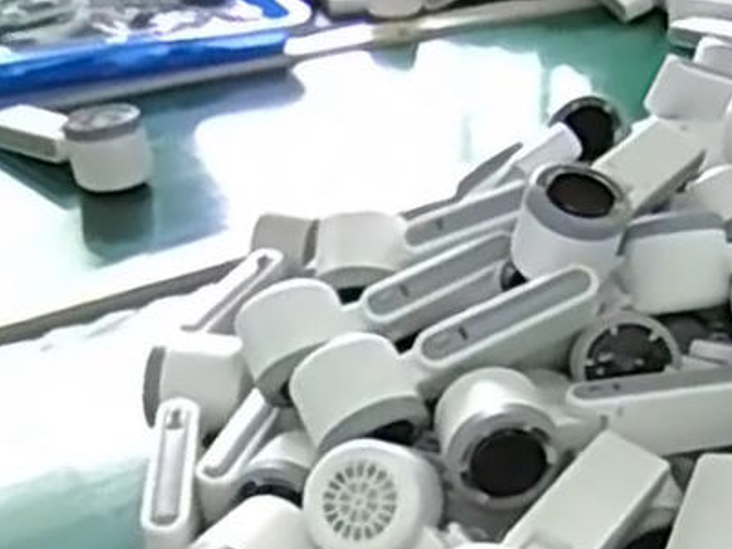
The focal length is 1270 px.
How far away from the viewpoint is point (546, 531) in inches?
22.71

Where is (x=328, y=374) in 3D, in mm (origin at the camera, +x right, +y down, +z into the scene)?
(-18, 51, 663)

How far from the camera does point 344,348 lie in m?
0.663

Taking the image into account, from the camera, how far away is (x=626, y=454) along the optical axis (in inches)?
24.15

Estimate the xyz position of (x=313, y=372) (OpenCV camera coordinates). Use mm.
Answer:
(-25, 50, 662)

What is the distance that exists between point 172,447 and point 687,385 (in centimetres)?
27.6

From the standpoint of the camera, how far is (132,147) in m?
1.056

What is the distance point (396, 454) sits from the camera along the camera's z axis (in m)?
0.613

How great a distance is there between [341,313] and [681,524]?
0.232 meters

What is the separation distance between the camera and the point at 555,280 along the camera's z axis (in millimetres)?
663

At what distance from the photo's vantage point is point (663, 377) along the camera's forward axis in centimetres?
65.4

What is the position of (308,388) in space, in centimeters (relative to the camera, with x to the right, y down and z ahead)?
(-2.8, 5.8, 66.2)

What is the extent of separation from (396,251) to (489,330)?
0.130 meters

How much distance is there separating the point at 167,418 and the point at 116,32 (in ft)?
1.980

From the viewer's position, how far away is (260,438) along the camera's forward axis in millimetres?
714

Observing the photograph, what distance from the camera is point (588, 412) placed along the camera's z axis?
0.638 metres
